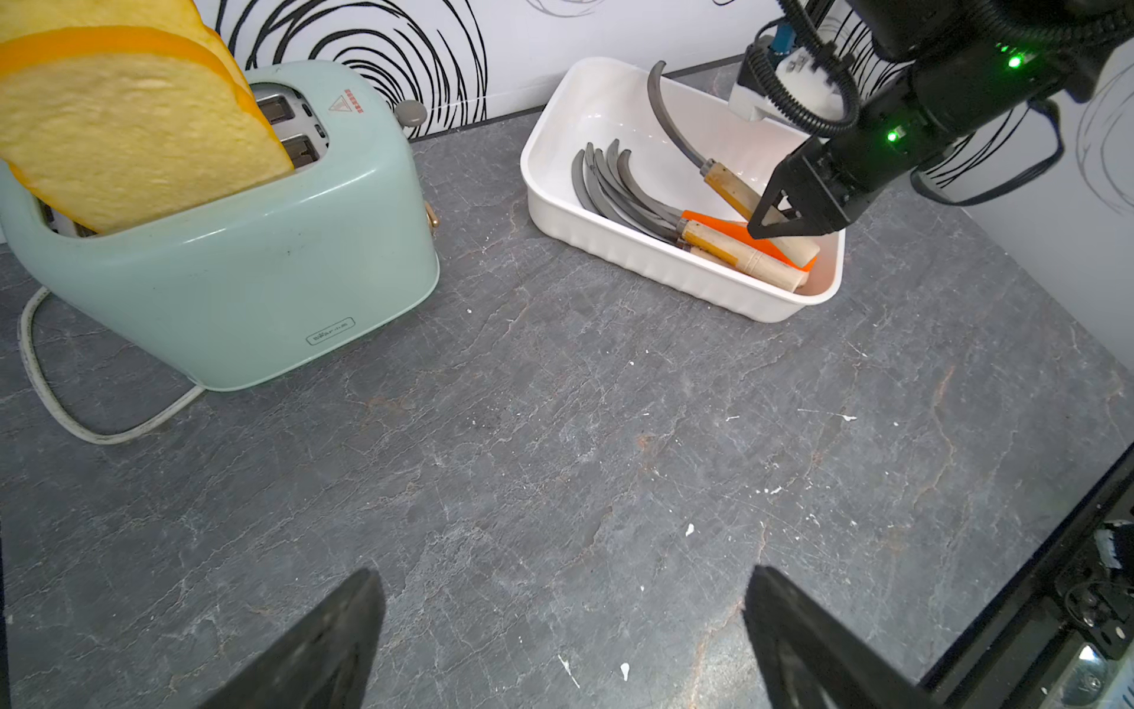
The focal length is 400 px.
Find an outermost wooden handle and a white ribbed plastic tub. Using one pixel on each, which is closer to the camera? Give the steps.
Outermost wooden handle: pixel (738, 254), depth ≈ 41.3 cm
White ribbed plastic tub: pixel (596, 109), depth ≈ 53.4 cm
Compare the depths: 41.3 < 53.4
Answer: outermost wooden handle
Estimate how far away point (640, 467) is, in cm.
37.4
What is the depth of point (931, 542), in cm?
38.5
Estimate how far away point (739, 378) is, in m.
0.427
